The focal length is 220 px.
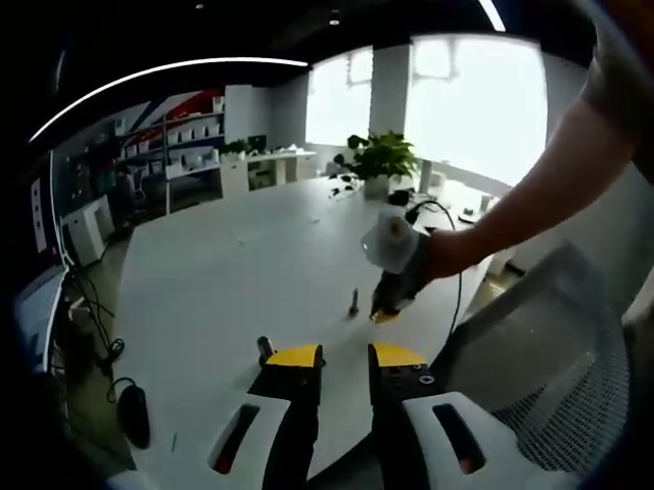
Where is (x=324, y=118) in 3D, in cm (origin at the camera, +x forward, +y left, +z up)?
(383.0, 34.5, 266.4)

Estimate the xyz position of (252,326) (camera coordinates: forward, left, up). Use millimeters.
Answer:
(357, 162, -140)

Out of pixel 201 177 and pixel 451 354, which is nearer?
pixel 451 354

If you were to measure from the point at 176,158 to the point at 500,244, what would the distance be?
20.336 ft

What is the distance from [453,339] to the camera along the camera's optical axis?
1.131 feet

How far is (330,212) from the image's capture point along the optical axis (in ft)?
2.84

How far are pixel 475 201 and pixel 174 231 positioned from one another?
1719 millimetres

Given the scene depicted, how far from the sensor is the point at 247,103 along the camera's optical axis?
4.57 m

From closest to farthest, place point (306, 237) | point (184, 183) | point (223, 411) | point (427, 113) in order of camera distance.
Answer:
point (223, 411) → point (306, 237) → point (427, 113) → point (184, 183)

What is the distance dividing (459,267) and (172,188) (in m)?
5.59

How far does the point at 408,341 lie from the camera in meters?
0.35

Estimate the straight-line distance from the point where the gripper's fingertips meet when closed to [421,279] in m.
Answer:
0.20

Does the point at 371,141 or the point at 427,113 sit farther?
the point at 427,113

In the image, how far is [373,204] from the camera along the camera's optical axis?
0.99m

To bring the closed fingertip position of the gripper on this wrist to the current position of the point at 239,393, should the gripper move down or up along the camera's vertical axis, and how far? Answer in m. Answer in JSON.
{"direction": "down", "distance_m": 0.160}

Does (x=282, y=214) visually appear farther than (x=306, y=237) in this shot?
Yes

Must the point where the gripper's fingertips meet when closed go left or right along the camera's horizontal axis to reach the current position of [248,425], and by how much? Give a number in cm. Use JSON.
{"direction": "left", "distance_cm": 2.6}

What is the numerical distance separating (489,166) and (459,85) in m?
1.12

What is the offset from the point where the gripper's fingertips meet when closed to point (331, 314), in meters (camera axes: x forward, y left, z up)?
(0.275, 0.016, -0.073)

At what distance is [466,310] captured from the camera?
409 millimetres

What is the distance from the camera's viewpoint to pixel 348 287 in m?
0.47

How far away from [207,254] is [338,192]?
734 mm

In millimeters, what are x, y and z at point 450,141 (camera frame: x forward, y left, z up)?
(2250, -1377, 1374)

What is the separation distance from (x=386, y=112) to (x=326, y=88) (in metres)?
1.77

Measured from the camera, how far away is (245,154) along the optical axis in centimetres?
315.8

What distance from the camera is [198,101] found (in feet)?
12.30

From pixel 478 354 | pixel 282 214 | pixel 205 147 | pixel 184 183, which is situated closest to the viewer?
pixel 478 354
